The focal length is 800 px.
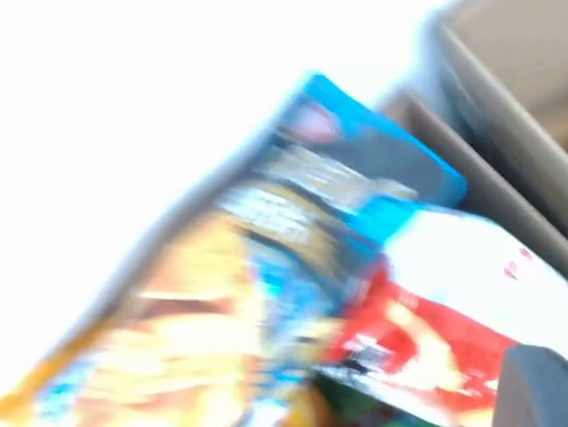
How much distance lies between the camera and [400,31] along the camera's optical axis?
475mm

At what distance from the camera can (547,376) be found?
0.101 metres

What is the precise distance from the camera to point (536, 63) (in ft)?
1.783

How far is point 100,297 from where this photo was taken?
48.1 centimetres

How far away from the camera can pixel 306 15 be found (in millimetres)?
423

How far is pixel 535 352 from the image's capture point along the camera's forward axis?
0.109 metres

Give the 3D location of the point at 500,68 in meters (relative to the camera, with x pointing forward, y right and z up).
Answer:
(0.528, 0.139, 0.093)

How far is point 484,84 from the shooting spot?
491 mm

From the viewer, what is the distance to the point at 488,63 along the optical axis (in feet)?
1.707

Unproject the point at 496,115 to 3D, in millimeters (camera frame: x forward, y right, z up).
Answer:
(498, 129, 59)

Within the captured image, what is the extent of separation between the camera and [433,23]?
485 mm
